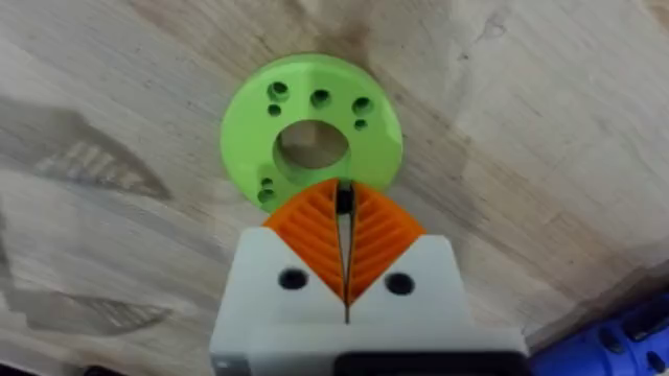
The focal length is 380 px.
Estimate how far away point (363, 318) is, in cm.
11.4
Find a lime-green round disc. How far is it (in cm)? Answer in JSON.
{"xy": [307, 87], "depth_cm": 17.6}
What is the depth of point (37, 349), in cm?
29.8
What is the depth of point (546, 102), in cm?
20.4
